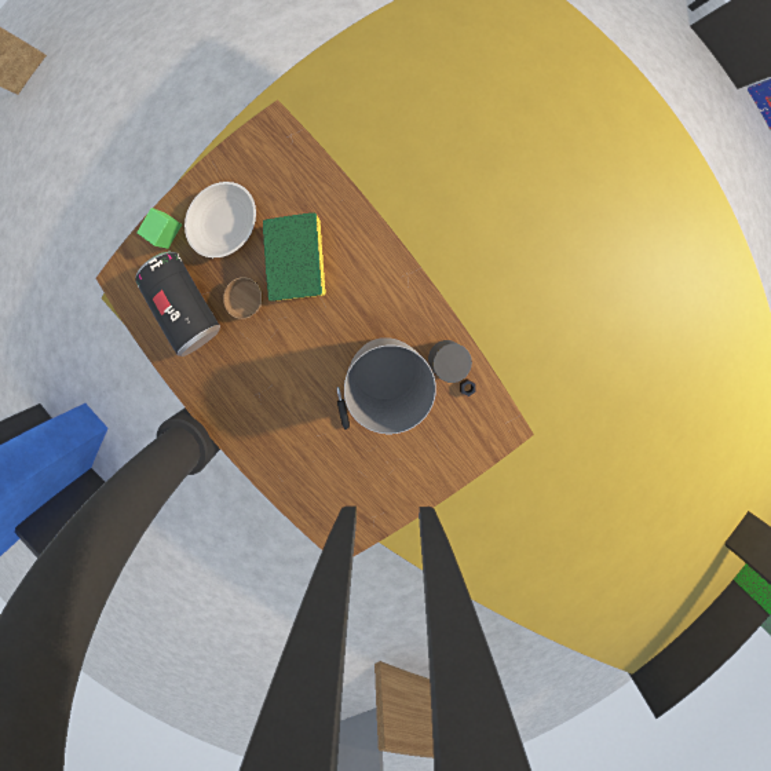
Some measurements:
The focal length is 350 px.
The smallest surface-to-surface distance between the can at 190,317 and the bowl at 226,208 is 2.0 cm.
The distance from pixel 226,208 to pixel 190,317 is 15.1 cm.
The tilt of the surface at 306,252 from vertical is 90 deg.
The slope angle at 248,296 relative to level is 0 deg.
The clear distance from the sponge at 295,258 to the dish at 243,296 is 1.4 cm.
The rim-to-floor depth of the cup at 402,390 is 10.4 cm.
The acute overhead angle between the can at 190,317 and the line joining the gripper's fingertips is 59 deg.
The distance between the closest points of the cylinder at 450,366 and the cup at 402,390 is 1.3 cm.
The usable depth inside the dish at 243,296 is 1.4 cm.
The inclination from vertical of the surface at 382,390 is 89 deg.
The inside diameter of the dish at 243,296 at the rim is 4.9 cm.
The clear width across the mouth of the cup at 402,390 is 8.8 cm.
